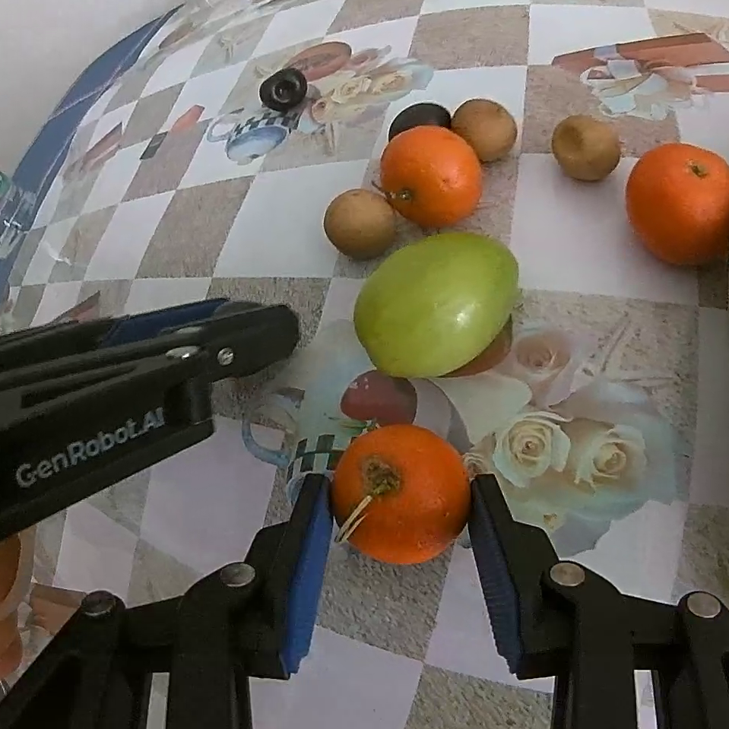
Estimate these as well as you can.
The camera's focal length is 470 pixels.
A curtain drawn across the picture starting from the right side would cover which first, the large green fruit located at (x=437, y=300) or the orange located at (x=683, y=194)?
The orange

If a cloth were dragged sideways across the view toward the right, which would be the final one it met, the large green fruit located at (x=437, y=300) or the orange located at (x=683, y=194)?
The orange

